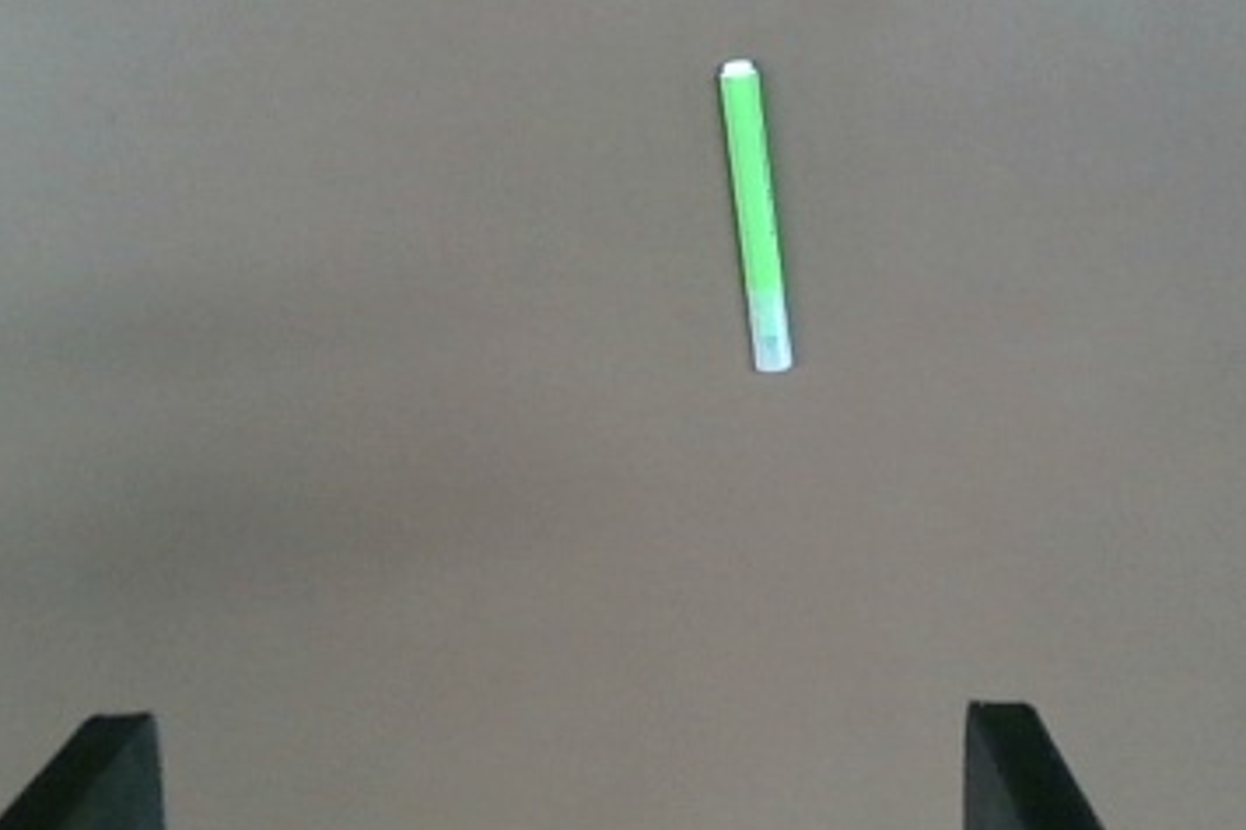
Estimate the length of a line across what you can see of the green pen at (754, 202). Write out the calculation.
True size ≈ 13.4 cm
Opposite edges: (738, 60), (773, 370)
Apparent size = √((773 - 738)² + (370 - 60)²) = 312 px
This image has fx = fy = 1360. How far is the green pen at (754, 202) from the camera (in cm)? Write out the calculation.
Distance from the camera = focal length × true size / apparent size = 1360 × 13.4 / 312 = 58.4 cm
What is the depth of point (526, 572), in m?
0.60
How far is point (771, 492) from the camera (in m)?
0.60
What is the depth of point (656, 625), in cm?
60.6
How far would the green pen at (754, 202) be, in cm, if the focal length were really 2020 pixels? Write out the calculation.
Distance from the camera = focal length × true size / apparent size = 2020 × 13.4 / 312 = 86.8 cm
